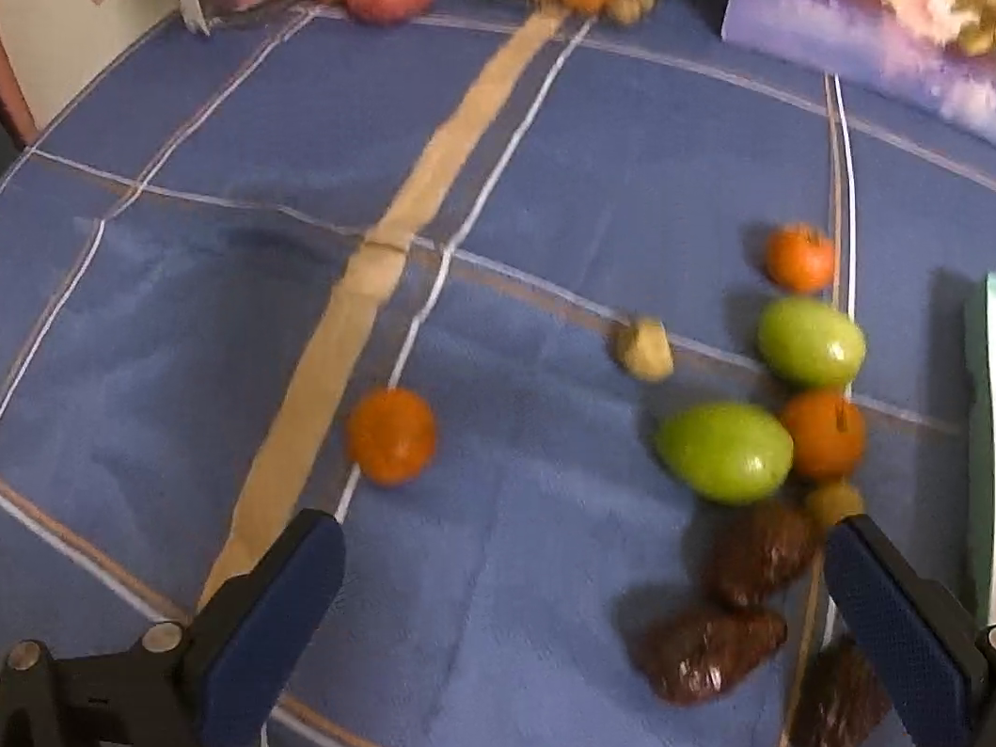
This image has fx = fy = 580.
Input: Teleop here, how wide is the green fruit @ column 735, row 452 so I can set the jaws?
Options: 0.01 meters | 0.05 meters | 0.11 meters | 0.02 meters
Output: 0.05 meters
Input: depth from camera for the green fruit @ column 735, row 452
Options: 0.56 meters | 0.20 meters | 0.34 meters
Output: 0.20 meters
